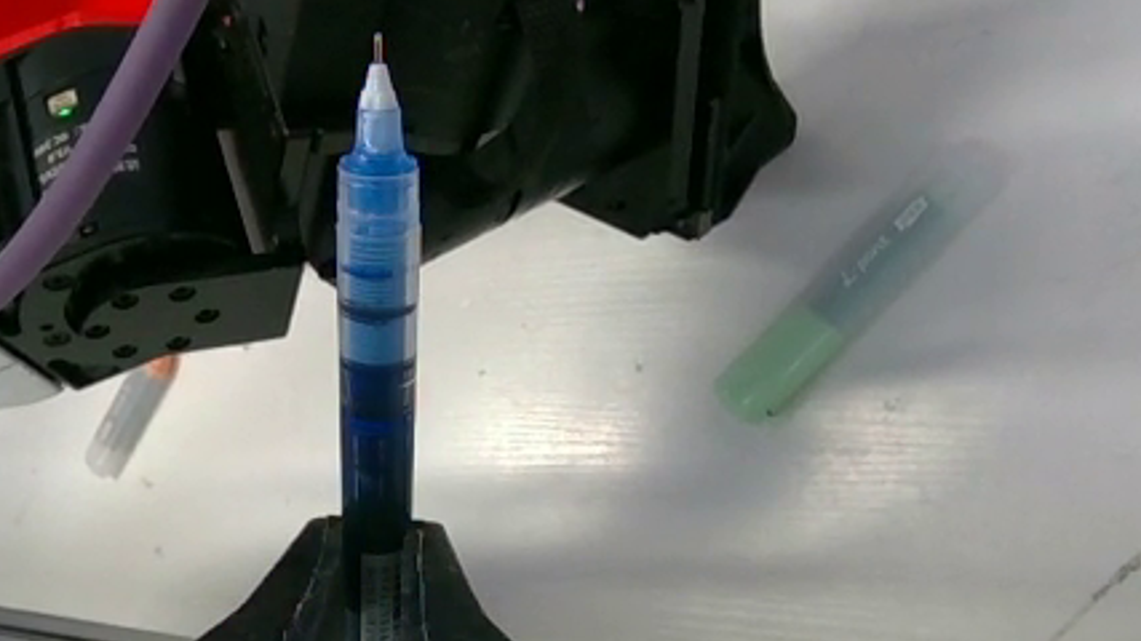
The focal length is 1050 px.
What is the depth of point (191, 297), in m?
0.254
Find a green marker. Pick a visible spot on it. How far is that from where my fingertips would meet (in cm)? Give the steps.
Where the fingertips would meet: at (374, 549), depth ≈ 14.9 cm
Green marker: at (883, 260), depth ≈ 36.2 cm
Forward = object depth - fingertip depth = 36.2 - 14.9 = 21.3 cm
Right of the fingertips ≈ 16.8 cm
Down from the fingertips ≈ -7.3 cm
Distance = √(forward² + right² + down²) = √(21.3² + 16.8² + (-7.3)²) = 28.1 cm
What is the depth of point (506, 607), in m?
0.450
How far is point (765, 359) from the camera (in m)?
0.383
